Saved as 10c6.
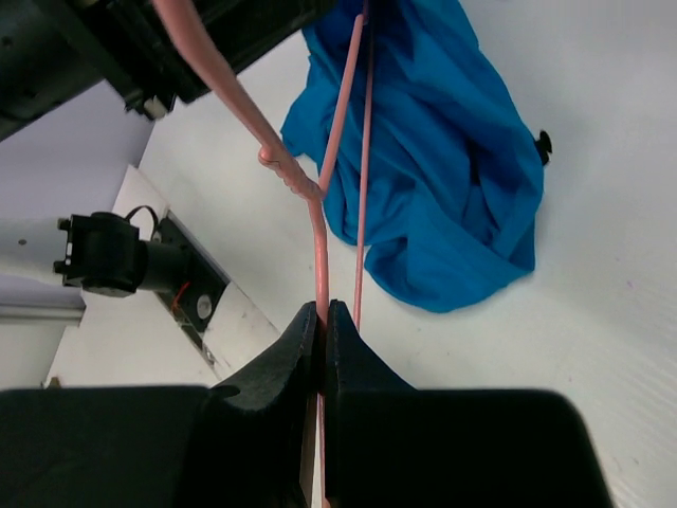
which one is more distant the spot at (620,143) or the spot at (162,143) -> The spot at (162,143)
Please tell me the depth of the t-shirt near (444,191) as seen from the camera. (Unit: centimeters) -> 28 cm
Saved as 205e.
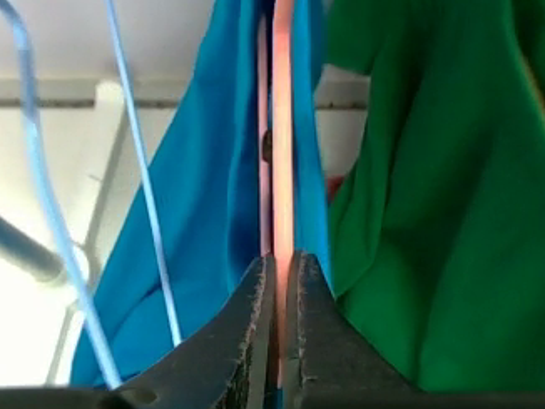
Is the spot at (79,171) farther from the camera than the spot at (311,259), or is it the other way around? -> The spot at (79,171)
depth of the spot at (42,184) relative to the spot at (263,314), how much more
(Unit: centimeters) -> 49 cm
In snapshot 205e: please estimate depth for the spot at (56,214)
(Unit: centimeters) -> 58 cm
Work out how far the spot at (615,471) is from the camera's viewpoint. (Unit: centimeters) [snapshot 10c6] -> 23 cm
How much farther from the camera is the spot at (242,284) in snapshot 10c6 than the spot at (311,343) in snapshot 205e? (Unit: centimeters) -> 37 cm
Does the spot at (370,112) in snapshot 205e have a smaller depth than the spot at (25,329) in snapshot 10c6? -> Yep
